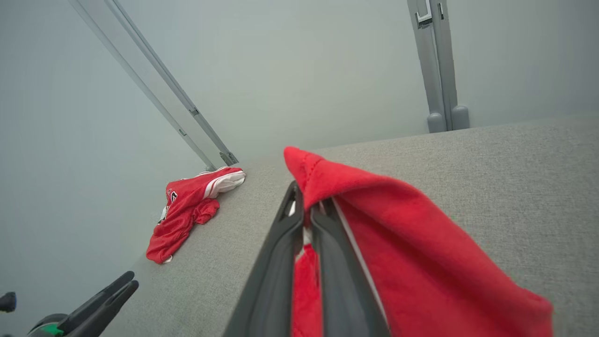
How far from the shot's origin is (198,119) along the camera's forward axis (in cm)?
109.8

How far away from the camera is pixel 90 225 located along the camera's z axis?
746 mm

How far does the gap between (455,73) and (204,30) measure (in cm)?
77.4

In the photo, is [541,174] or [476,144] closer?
[541,174]

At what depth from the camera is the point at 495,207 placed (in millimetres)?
232

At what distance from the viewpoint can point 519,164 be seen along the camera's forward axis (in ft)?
0.850

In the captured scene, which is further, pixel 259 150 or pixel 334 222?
pixel 259 150

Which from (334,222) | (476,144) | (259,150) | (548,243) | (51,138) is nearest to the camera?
(334,222)

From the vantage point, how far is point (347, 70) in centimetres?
65.5

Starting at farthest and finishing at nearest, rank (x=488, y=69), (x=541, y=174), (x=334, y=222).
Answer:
(x=488, y=69), (x=541, y=174), (x=334, y=222)

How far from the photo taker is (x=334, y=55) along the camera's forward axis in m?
0.644

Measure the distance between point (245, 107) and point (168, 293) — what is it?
72.1cm

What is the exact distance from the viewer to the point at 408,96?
63.0 centimetres

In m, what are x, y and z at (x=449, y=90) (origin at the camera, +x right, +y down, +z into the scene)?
(0.384, -0.199, 0.586)

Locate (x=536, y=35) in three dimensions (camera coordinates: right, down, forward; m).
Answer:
(0.481, -0.270, 0.446)

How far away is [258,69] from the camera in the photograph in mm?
785

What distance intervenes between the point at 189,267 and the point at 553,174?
1.677 ft

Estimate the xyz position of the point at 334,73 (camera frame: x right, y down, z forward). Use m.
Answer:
(0.100, -0.278, 0.678)

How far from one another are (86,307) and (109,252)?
0.712 meters

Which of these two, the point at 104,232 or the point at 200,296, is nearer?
the point at 200,296

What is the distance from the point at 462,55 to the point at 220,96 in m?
0.829

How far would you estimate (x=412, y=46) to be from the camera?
551 millimetres

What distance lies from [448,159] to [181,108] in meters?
1.084
